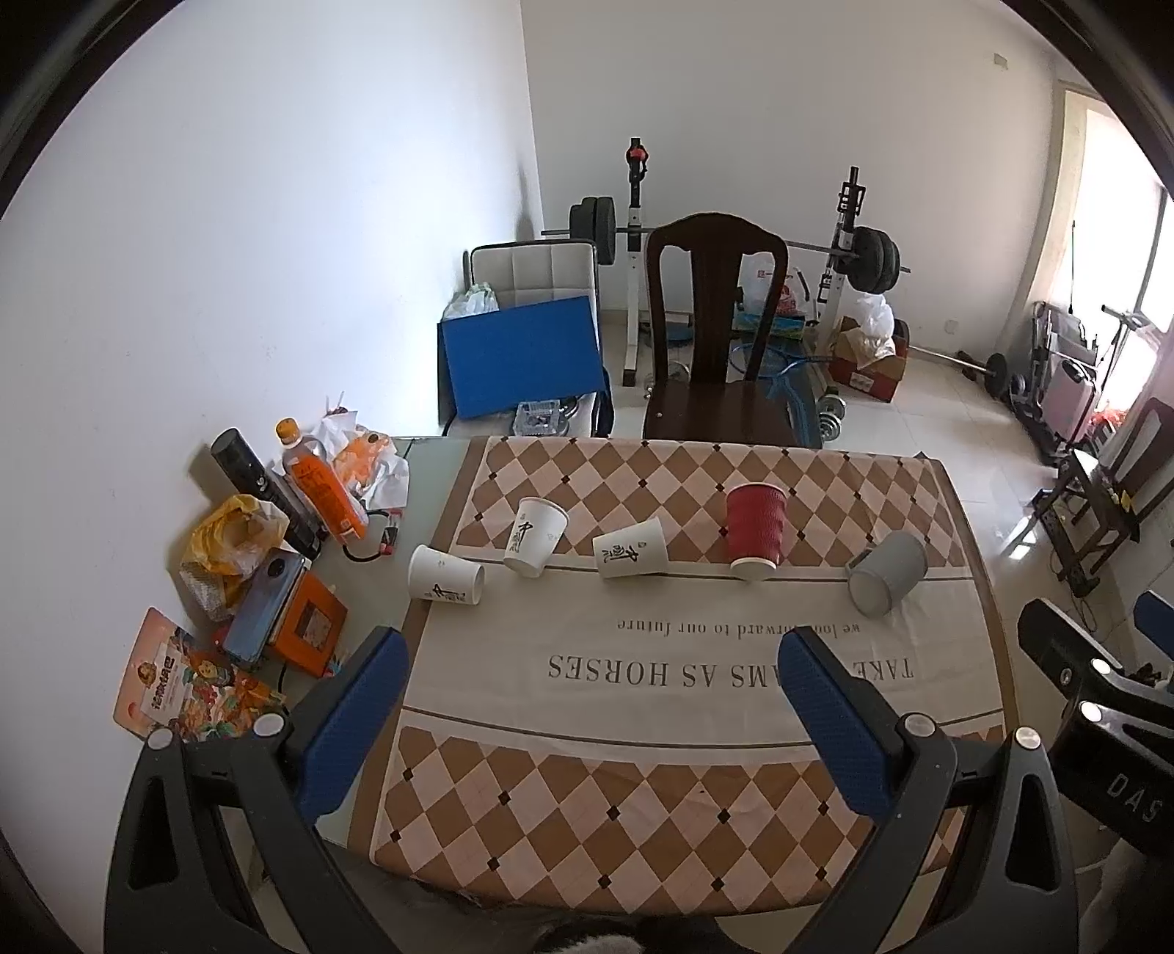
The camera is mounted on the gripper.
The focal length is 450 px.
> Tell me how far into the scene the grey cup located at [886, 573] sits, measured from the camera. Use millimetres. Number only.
470
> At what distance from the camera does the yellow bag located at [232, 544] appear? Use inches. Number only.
18.0
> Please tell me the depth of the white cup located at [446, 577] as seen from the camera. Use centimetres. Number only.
53.7
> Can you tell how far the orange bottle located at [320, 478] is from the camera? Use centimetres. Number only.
53.6
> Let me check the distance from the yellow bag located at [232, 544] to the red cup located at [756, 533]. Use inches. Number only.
27.2
